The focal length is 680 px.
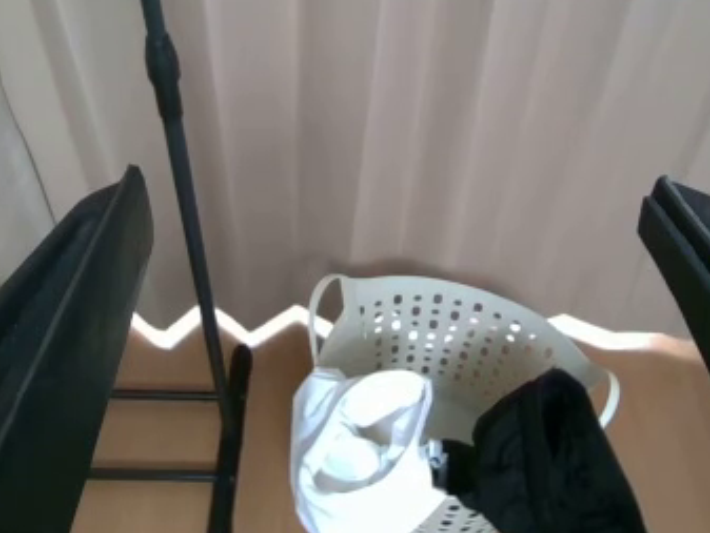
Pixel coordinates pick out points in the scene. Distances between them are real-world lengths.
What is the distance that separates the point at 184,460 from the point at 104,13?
0.788 m

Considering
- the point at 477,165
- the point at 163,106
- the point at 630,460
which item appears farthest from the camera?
the point at 630,460

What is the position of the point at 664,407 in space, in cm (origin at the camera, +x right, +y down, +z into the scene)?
(63.6, 28.9, 141.9)

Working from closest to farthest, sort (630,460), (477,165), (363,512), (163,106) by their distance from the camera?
(163,106), (363,512), (477,165), (630,460)

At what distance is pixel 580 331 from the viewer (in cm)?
151.5

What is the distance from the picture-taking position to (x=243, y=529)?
1.193 metres

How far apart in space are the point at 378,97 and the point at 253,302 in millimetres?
545

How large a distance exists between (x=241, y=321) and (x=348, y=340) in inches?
13.44

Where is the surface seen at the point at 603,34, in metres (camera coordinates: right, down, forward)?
(0.352, -0.328, 0.948)

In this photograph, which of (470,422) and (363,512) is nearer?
(363,512)

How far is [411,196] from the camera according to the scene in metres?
1.211

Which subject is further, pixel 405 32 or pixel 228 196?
pixel 228 196

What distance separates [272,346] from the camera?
1.451 m

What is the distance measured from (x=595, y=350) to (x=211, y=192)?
906mm

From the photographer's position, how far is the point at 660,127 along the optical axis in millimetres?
1073

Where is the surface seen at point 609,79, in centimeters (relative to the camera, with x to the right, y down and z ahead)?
(38.0, -28.0, 100.4)

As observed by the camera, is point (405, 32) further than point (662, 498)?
No

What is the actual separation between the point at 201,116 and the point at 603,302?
90.2 centimetres

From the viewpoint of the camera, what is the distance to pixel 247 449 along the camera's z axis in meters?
1.291

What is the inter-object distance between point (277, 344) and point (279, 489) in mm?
318

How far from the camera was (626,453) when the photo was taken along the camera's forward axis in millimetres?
1346

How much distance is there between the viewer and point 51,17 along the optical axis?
0.911 meters

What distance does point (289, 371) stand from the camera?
4.636 ft
